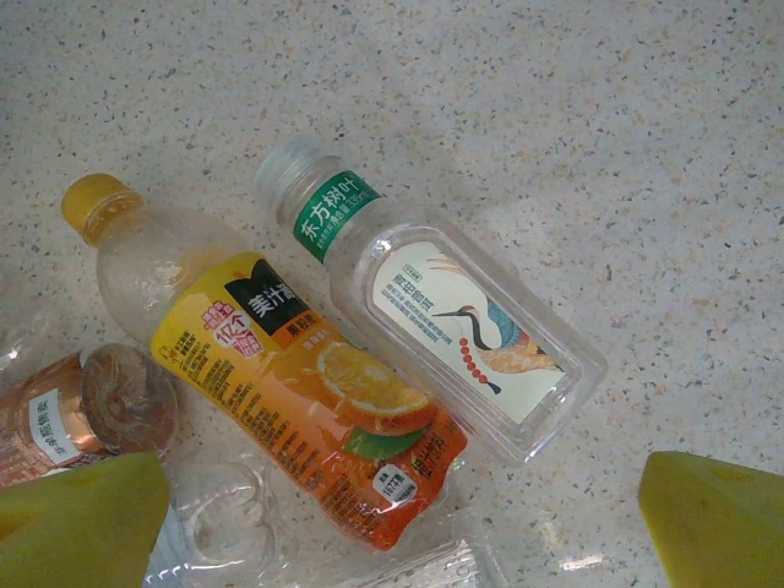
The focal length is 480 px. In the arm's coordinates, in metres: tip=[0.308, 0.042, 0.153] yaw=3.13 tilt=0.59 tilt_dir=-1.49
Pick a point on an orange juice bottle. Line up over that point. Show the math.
Orange juice bottle: pixel (358, 435)
Spot straight below the gripper: (415, 421)
Offset right in the picture ≈ -0.021 m
Offset up in the picture ≈ -0.004 m
Picture right, in the arm's axes = (cos(yaw), sin(yaw)) = (cos(3.13), sin(3.13)) = (-1.000, 0.012)
Picture up, in the arm's axes = (-sin(yaw), cos(yaw)) = (-0.012, -1.000)
Move = offset right × picture right + offset up × picture up = -0.021 × (-1.000, 0.012) + (-0.004) × (-0.012, -1.000) = (0.021, 0.004) m
New position = tip + move = (0.308, 0.042) + (0.021, 0.004) = (0.329, 0.046) m
Distance to move = √(0.021² + 0.004²) = 0.021 m
Lined up before moving (within 0.02 m)? 0.021 ≥ 0.02, so no
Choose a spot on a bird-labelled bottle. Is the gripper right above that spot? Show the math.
Bird-labelled bottle: pixel (445, 315)
Spot straight below the gripper: (415, 421)
Offset right in the picture ≈ 0.012 m
Offset up in the picture ≈ 0.039 m
Picture right, in the arm's axes = (cos(yaw), sin(yaw)) = (cos(3.13), sin(3.13)) = (-1.000, 0.012)
Picture up, in the arm's axes = (-sin(yaw), cos(yaw)) = (-0.012, -1.000)
Move = offset right × picture right + offset up × picture up = 0.012 × (-1.000, 0.012) + 0.039 × (-0.012, -1.000) = (-0.012, -0.039) m
New position = tip + move = (0.308, 0.042) + (-0.012, -0.039) = (0.296, 0.003) m
Distance to move = √((-0.012)² + (-0.039)²) = 0.041 m
Lined up (within 0.02 m)? 0.041 ≥ 0.02, so no
